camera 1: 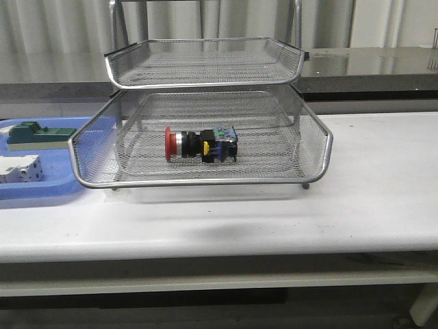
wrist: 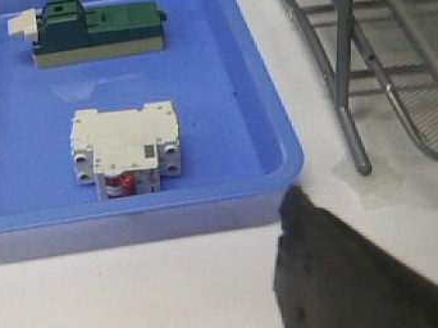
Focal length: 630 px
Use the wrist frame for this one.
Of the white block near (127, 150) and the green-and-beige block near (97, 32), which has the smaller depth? That's the white block.
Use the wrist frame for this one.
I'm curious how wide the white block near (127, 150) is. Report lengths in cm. Something like 7.3 centimetres.
